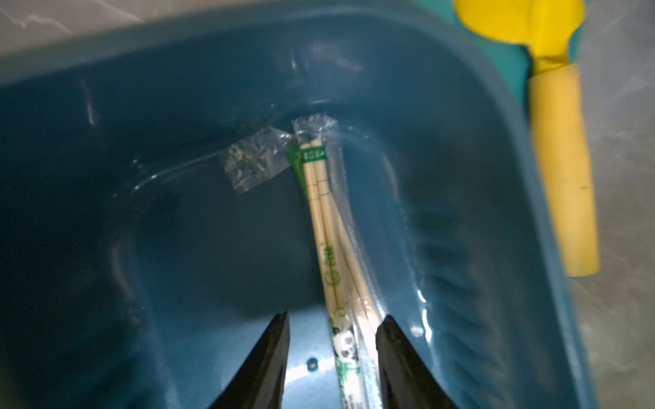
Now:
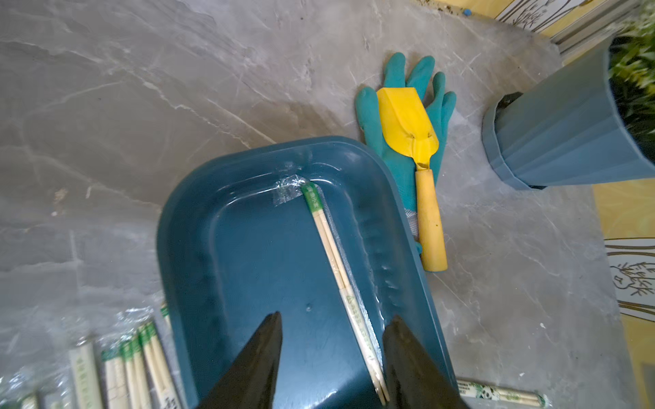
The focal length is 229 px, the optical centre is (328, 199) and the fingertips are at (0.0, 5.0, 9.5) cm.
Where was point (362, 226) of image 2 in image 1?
[414, 224]
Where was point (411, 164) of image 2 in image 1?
[522, 61]
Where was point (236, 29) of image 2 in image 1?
out of view
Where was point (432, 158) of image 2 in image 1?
[573, 39]
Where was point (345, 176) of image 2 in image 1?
[378, 117]
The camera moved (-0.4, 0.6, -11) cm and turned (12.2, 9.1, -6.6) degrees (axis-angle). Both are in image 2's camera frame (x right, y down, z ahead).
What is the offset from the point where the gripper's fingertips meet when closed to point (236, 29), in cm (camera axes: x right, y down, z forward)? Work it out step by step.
Match in image 1: out of view, so can't triangulate
Estimated depth ≈ 23.0 cm
Right of the camera ≈ -9.2 cm
Down from the camera ≈ -16.0 cm
From the fingertips = (right, down, depth) - fingertips = (-9.2, -16.0, 23.0) - (0.0, 5.0, 9.5) = (-9.2, -21.0, 13.5) cm
Between the fingers? no
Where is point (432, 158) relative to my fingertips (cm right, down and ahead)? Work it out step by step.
Match in image 1: (573, 39)
Lens distortion: small
Without the rotation = (573, 39) rotated by (-12.2, -9.1, 6.6) degrees = (499, 138)
Shift in x = 499 - 432 = 67 px
Pixels from centre = 499 - 328 = 171 px
Depth = (focal length × move right - pixels from centre × move ahead) / shift = (229 × (-0.4) - 171 × (-11)) / 67 = (-91.6 - (-1881)) / 67 = 1789.4 / 67 = 26.7 cm
Right of the camera ≈ 12.1 cm
Down from the camera ≈ -4.5 cm
From the fingertips = (right, down, depth) - fingertips = (12.1, -4.5, 26.7) - (0.0, 5.0, 9.5) = (12.1, -9.5, 17.2) cm
Between the fingers? no
